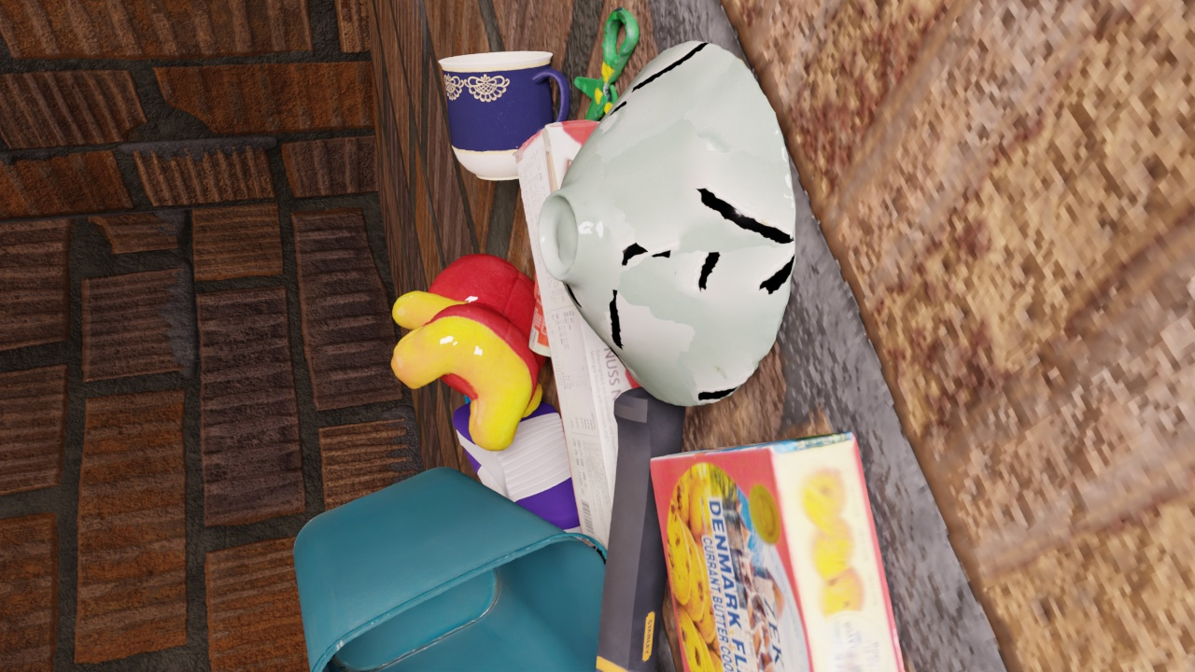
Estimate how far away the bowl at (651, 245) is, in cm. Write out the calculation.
Edge pixels: (686, 41), (683, 407)
Actual size ≈ 17.2 cm
Size in the image = sqrt((686 - 683)^2 + (407 - 41)^2) = 366 px
Focal length ≈ 860 px
Distance = focal length * actual size / size in the image = 860 * 17.2 / 366 = 40.4 cm
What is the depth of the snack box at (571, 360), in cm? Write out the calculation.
Edge pixels: (541, 129), (606, 544)
Actual size ≈ 27.5 cm
Size in the image = sqrt((606 - 541)^2 + (544 - 129)^2) = 420 px
Distance = focal length * actual size / size in the image = 860 * 27.5 / 420 = 56.3 cm
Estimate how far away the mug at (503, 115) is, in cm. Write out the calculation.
Edge pixels: (447, 114), (568, 114)
Actual size ≈ 9.4 cm
Size in the image = 568 - 447 = 121 px
Distance = focal length * actual size / size in the image = 860 * 9.4 / 121 = 66.8 cm
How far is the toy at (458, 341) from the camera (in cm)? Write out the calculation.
Edge pixels: (484, 253), (484, 449)
Actual size ≈ 16.9 cm
Size in the image = 449 - 253 = 196 px
Distance = focal length * actual size / size in the image = 860 * 16.9 / 196 = 74.2 cm
